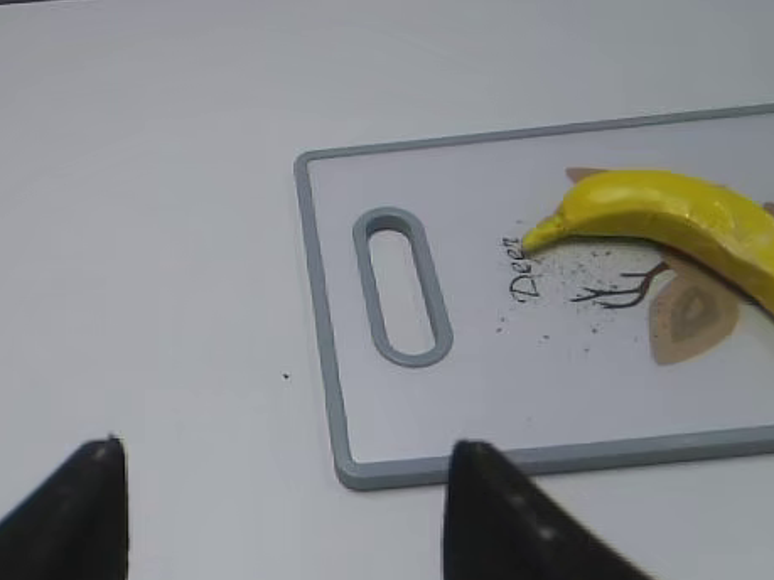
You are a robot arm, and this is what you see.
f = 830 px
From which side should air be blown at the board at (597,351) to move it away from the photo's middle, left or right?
left

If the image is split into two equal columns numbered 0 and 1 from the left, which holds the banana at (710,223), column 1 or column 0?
column 1

